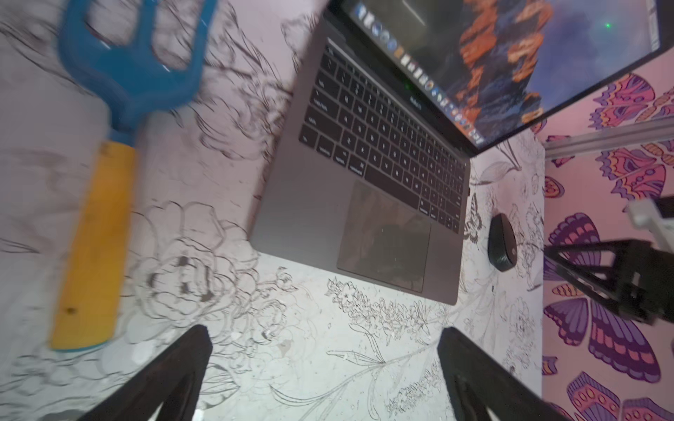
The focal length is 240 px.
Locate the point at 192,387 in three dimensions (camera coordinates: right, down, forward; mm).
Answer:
(-47, 60, 83)

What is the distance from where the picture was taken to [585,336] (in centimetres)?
51.8

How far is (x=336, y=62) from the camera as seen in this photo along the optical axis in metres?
0.237

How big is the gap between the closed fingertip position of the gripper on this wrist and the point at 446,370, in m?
0.049

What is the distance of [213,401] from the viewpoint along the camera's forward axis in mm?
167

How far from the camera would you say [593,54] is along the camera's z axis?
0.812 ft

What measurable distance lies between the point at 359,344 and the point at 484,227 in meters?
0.313

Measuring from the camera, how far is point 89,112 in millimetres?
140

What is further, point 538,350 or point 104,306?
point 538,350

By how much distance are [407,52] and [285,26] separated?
0.128m

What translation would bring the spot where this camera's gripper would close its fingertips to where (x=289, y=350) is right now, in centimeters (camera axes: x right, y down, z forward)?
(-3.1, 6.4, 10.5)

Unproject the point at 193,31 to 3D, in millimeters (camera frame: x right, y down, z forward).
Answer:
(-97, -121, 174)

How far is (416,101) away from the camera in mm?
298

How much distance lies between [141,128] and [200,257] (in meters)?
0.088

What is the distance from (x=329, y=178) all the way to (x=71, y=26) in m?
0.186

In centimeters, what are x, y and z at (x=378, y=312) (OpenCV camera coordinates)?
(5.8, 11.0, 26.0)

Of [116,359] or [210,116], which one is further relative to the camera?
[210,116]

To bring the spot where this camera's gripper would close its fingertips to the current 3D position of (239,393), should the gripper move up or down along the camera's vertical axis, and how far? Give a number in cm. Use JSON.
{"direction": "down", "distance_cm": 8.1}

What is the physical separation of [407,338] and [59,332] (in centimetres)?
29.8

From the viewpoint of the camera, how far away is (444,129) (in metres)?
0.332

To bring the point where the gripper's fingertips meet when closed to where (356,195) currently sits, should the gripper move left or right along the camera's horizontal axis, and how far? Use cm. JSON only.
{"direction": "right", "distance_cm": 3.1}

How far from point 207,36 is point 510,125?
37.1 centimetres

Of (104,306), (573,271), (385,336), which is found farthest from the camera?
(573,271)

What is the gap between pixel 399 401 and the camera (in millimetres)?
270

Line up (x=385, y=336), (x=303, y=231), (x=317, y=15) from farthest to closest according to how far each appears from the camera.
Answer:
(x=385, y=336)
(x=317, y=15)
(x=303, y=231)

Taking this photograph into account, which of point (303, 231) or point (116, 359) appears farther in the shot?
point (303, 231)

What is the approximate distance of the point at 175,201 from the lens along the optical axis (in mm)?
162
